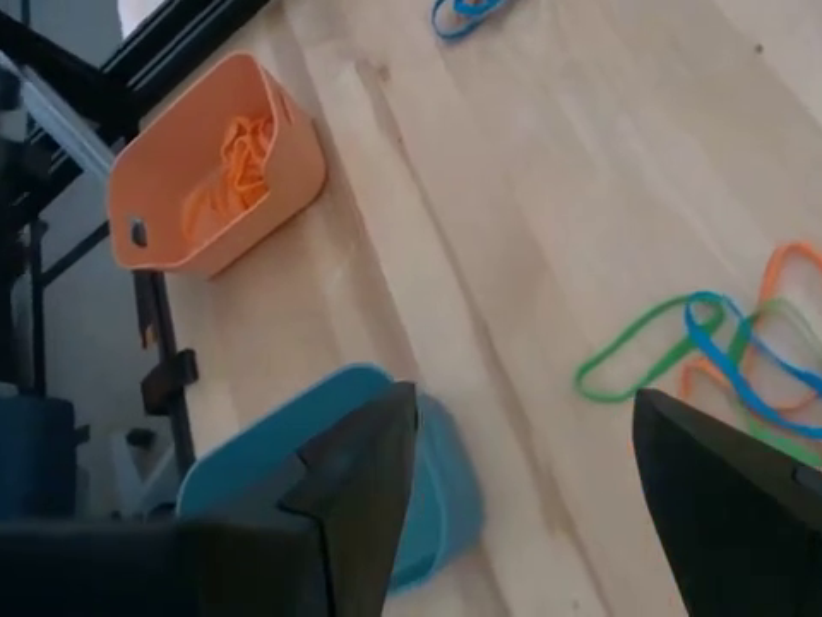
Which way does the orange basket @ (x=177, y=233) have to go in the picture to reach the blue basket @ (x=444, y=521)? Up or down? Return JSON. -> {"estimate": "down"}
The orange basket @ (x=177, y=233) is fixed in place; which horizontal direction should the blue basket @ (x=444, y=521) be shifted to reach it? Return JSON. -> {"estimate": "left"}
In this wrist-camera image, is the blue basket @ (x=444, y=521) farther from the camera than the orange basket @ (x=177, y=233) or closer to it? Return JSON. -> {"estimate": "closer"}
